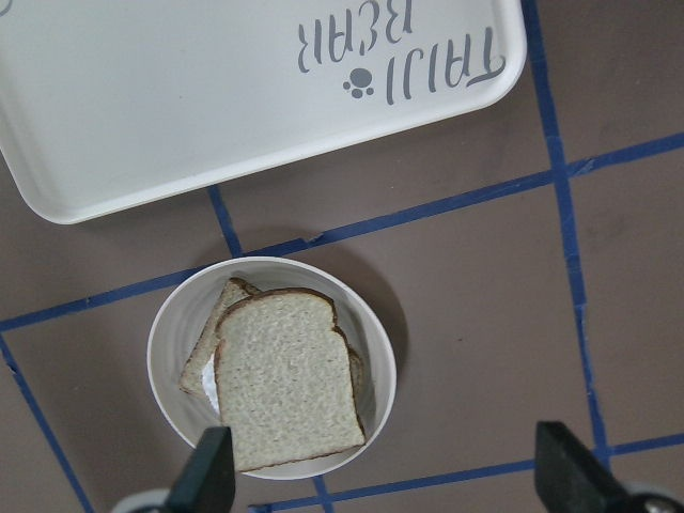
Prompt: Where in the image do you see a plate, and how far from the camera (in cm)? It may not be in the frame, in which case answer "NOT_FOUND".
Response: (379, 353), 38.5 cm

Prompt: what is distance between the point at (454, 200) and the point at (280, 446)
Response: 22.8 cm.

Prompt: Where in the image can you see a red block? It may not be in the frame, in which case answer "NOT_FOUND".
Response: NOT_FOUND

Prompt: Where in the image do you see any bread, and how far from the camera (in cm)? It may not be in the frame, in which case answer "NOT_FOUND".
Response: (283, 395), 37.2 cm

